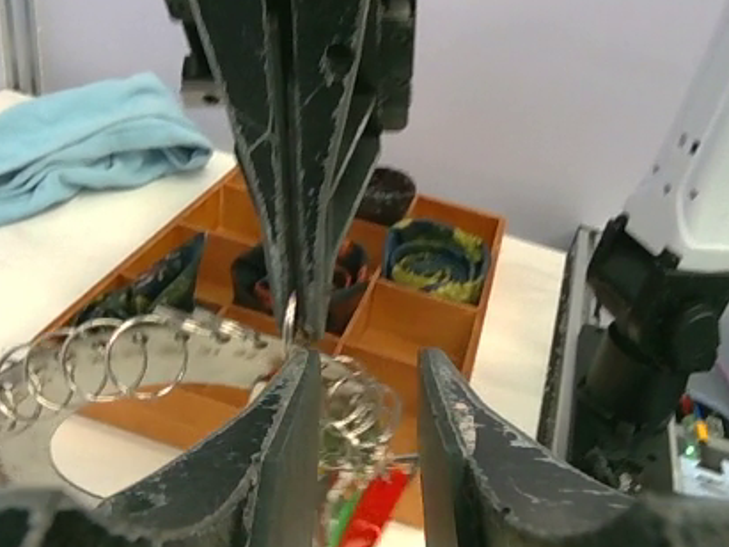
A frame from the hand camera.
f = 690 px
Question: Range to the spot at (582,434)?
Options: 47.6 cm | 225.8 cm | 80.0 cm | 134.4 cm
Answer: 47.6 cm

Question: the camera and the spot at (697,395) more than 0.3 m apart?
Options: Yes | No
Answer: Yes

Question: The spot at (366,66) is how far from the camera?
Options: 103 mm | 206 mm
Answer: 206 mm

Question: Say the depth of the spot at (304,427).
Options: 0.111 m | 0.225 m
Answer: 0.111 m

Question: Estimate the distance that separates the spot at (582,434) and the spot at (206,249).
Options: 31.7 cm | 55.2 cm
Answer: 31.7 cm

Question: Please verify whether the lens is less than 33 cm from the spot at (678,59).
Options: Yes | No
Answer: No

